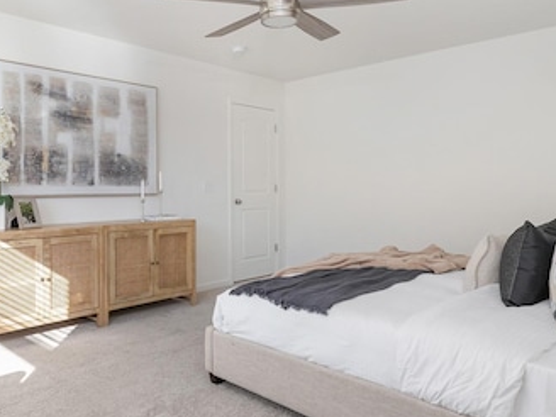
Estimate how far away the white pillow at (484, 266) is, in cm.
257.6
